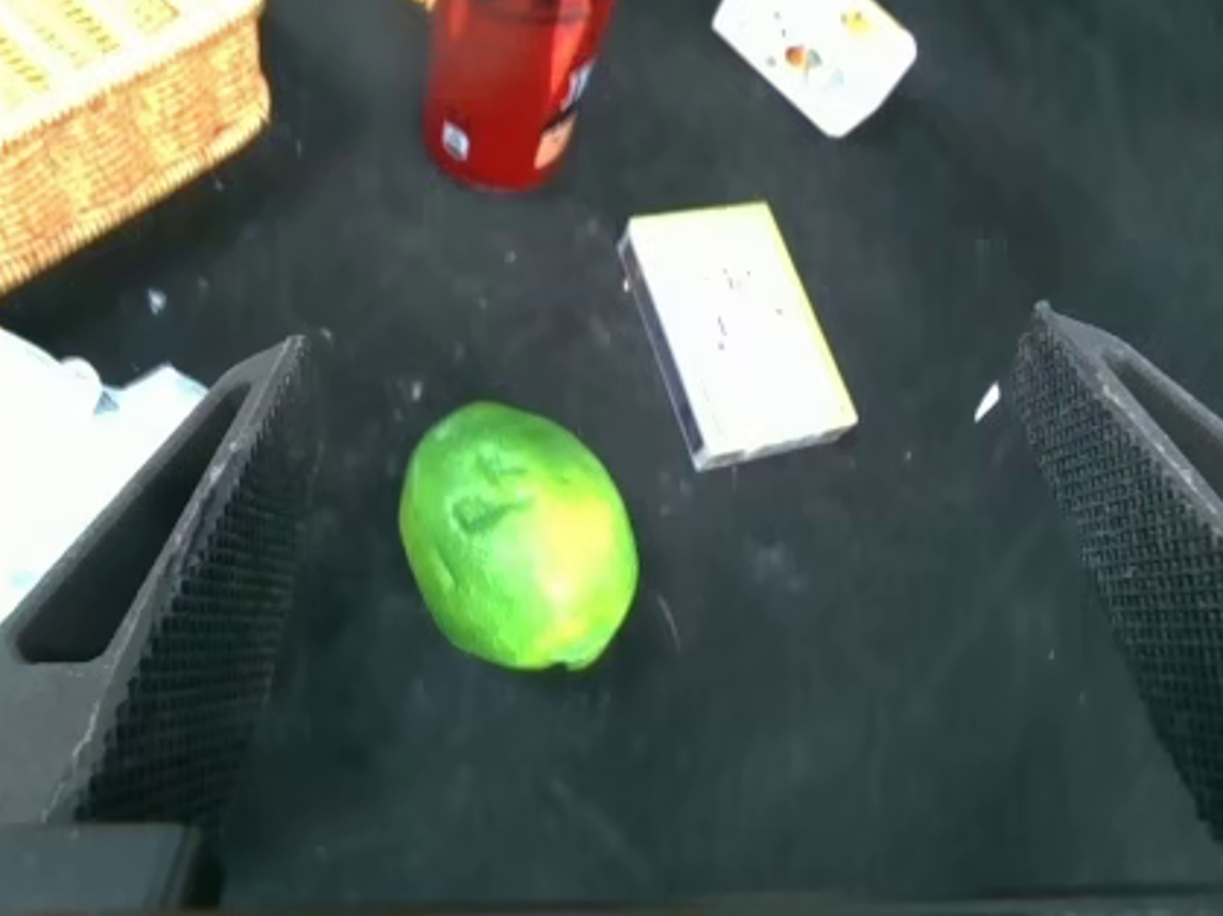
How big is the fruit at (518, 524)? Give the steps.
Actual size ≈ 7.3 cm
Endpoints: (518, 409), (518, 669)
Size in pixels = 669 - 409 = 260 px
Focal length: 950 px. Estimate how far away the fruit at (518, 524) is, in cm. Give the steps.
Depth = focal length * actual size / size in pixels = 950 * 7.3 / 260 = 26.7 cm
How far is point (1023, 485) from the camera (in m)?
0.38
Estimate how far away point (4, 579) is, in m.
0.19
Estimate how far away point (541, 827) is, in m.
0.28
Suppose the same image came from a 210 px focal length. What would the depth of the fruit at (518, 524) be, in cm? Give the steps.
Depth = focal length * actual size / size in pixels = 210 * 7.3 / 260 = 5.9 cm
